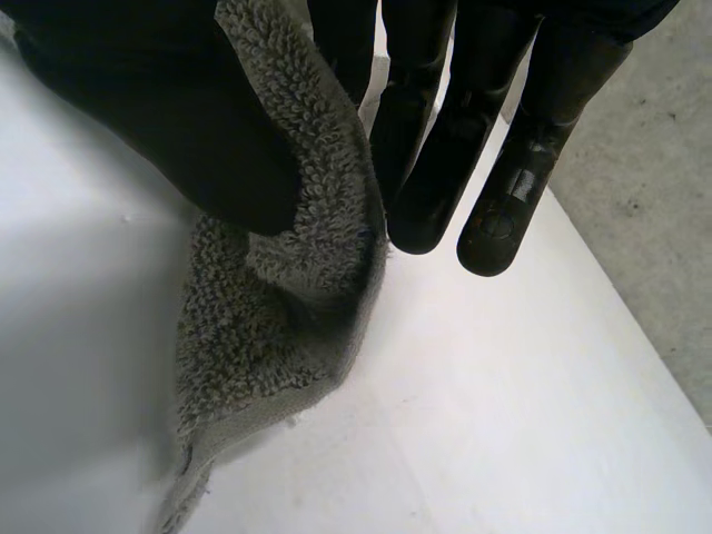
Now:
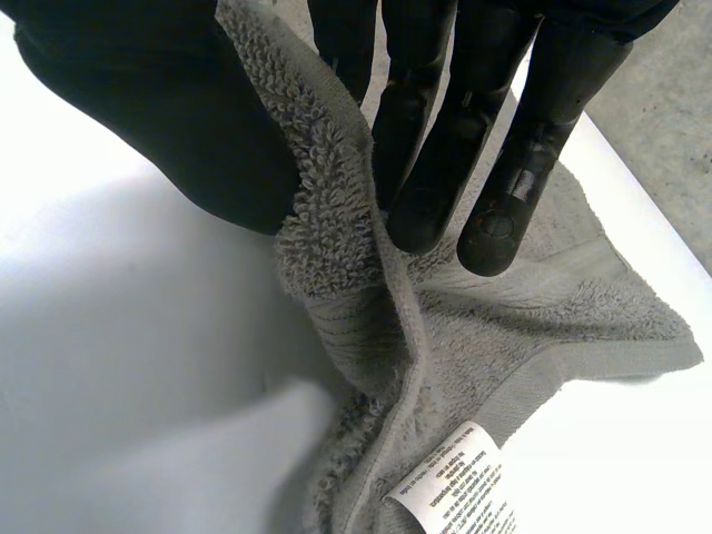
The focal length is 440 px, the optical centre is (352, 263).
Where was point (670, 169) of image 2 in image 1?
[599, 211]
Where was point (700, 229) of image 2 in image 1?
[623, 270]
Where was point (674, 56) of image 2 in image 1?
[604, 107]
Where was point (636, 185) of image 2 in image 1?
[569, 224]
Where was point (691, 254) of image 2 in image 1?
[615, 292]
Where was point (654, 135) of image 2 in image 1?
[586, 178]
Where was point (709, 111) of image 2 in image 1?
[632, 161]
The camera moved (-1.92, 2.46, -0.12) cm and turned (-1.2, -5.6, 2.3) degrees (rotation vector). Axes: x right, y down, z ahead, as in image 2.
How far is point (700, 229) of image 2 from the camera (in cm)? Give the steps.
Match in image 1: (623, 270)
Lens distortion: small
Without the rotation = (623, 270) rotated by (1.2, 5.6, -2.3) degrees = (686, 248)
Shift in y = 248 - 229 = 19 px
Pixels from centre = 248 - 263 = -15 px
Depth = (focal length * move down - pixels from centre * move ahead) / shift = (440 * 2.46 - (-15) * (-0.12)) / 19 = (1082.4 - 1.8) / 19 = 1080.6 / 19 = 56.9 cm
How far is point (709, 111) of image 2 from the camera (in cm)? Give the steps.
Match in image 1: (632, 161)
Lens distortion: small
Without the rotation = (632, 161) rotated by (1.2, 5.6, -2.3) degrees = (693, 131)
Shift in y = 131 - 111 = 20 px
Pixels from centre = 131 - 263 = -132 px
Depth = (focal length * move down - pixels from centre * move ahead) / shift = (440 * 2.46 - (-132) * (-0.12)) / 20 = (1082.4 - 15.84) / 20 = 1066.56 / 20 = 53.3 cm
